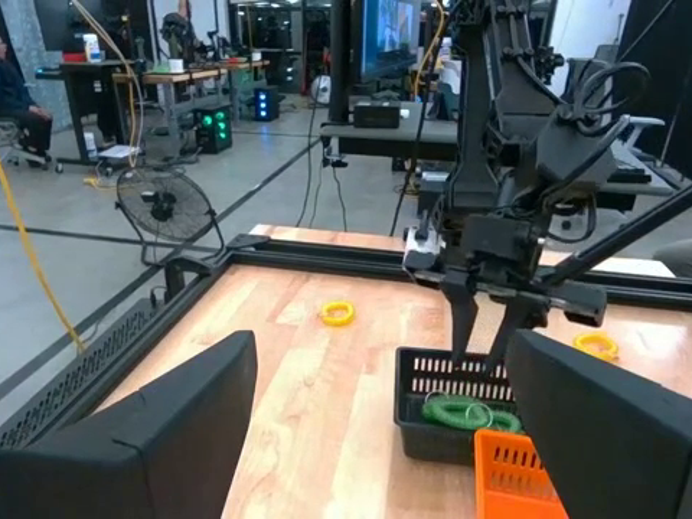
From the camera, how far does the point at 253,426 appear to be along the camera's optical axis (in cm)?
45.4

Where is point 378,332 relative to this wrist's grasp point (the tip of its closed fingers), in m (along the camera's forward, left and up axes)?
(0.497, -0.034, -0.074)

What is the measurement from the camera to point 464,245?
1.326ft

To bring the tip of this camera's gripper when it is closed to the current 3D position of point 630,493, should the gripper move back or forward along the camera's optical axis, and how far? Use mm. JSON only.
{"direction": "back", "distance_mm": 41}

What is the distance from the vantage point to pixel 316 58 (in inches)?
205.54

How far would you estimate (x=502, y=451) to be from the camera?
15.06 inches

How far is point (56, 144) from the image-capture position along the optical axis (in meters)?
4.553

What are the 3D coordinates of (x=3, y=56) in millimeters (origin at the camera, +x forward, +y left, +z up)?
(3618, 2725, 1612)

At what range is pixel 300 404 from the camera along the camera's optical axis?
48.3 cm

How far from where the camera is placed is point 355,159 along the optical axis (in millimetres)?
1267

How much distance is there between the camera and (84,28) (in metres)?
3.716

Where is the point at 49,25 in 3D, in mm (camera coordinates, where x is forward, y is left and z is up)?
(3600, 2338, 1848)

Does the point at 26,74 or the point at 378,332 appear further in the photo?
the point at 26,74

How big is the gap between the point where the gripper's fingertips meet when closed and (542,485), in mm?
356

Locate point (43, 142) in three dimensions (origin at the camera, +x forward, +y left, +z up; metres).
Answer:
(4.149, 2.749, 1.069)

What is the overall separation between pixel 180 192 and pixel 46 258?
921 mm

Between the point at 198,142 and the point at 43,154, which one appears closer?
the point at 43,154

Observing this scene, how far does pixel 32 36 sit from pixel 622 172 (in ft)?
15.249

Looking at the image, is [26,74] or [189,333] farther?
[26,74]

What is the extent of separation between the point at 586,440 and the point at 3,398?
2.063m

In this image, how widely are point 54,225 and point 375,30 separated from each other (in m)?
2.894

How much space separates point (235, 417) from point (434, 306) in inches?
23.50

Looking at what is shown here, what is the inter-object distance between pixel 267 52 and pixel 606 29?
3.343m

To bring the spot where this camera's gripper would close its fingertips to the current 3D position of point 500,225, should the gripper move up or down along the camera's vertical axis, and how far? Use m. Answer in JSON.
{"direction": "up", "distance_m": 0.048}

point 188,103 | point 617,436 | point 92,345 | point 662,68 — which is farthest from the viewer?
point 188,103

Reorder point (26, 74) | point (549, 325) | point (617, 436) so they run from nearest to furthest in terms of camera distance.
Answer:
point (617, 436) → point (549, 325) → point (26, 74)

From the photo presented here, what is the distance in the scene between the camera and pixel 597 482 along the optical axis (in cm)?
7.6
